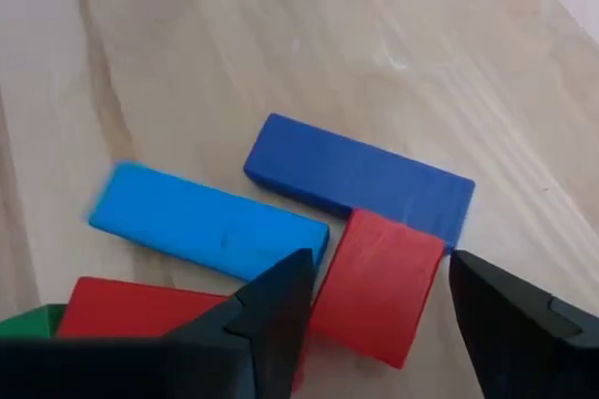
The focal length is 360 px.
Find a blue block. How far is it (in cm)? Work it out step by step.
Location: (203, 225)
Endpoints: (198, 263), (221, 190)
Size in pixels = sqrt((221 - 198)^2 + (263 - 190)^2) = 77 px
Physical size ≈ 2.3 cm
Depth = focal length * physical size / size in pixels = 360 * 2.3 / 77 = 10.8 cm
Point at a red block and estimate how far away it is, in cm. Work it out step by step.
Location: (368, 308)
Endpoints: (353, 348), (402, 224)
Size in pixels = sqrt((402 - 353)^2 + (348 - 224)^2) = 133 px
Physical size ≈ 3.6 cm
Depth = focal length * physical size / size in pixels = 360 * 3.6 / 133 = 9.7 cm
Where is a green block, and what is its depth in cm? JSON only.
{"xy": [36, 325], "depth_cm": 10.4}
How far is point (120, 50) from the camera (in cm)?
14.6
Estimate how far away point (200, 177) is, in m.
0.129
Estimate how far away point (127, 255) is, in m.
0.122
